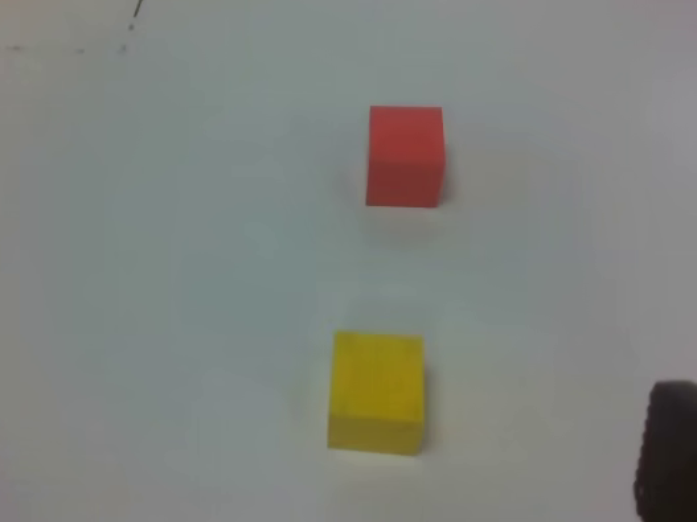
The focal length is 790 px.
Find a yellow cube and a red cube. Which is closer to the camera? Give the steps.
Yellow cube: at (377, 393), depth ≈ 34.5 cm
Red cube: at (405, 155), depth ≈ 42.8 cm
Compare the depths: 34.5 < 42.8
Closer: yellow cube
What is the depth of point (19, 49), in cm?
55.1
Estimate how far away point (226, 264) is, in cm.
43.0
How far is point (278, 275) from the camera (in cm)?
42.5
